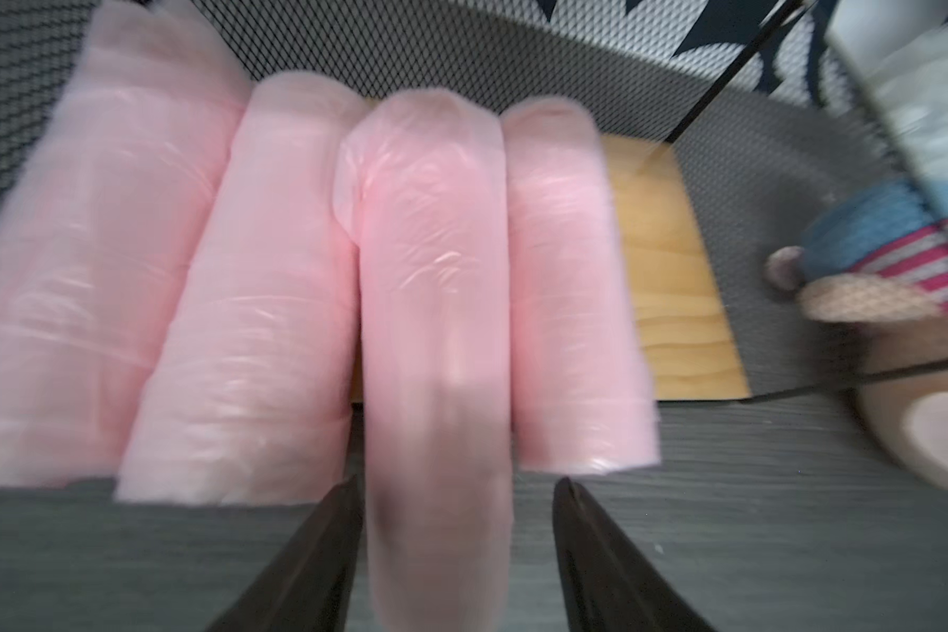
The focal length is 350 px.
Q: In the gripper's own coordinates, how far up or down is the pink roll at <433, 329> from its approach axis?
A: Up: 0.038 m
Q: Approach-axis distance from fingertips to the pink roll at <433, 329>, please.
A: Around 0.022 m
